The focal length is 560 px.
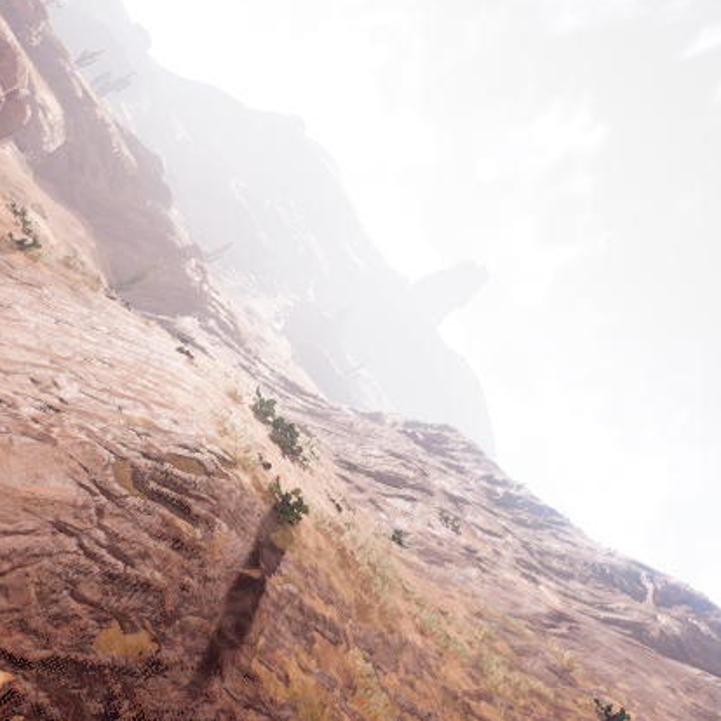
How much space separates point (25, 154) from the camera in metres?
46.4

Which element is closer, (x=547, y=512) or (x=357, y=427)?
(x=547, y=512)

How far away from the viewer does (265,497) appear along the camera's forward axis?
8.42m

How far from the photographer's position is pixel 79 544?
5545 millimetres

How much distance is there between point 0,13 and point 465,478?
184 feet

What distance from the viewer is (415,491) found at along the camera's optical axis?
98.1 ft

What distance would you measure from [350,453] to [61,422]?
25.3m

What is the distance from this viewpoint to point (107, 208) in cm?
5518

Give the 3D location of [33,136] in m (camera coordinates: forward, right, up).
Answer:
(47.15, -28.34, 19.53)

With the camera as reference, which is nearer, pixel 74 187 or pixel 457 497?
pixel 457 497

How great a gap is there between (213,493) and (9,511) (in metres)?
2.52

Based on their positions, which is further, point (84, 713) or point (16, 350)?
point (16, 350)

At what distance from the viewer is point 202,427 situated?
8.56 metres

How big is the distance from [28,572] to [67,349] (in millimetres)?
4273

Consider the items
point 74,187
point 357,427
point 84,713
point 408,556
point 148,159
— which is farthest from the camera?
point 148,159

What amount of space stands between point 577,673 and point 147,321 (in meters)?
14.7

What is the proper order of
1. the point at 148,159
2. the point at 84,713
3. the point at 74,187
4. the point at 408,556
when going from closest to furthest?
the point at 84,713
the point at 408,556
the point at 74,187
the point at 148,159

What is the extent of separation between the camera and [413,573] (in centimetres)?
1453

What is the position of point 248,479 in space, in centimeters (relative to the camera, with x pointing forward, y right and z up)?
(827, -164, -171)

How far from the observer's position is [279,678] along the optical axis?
248 inches

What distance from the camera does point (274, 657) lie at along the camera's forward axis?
6444 millimetres

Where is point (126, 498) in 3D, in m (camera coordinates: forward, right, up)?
(6.36, -2.63, -1.53)

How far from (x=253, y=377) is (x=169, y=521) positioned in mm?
44215
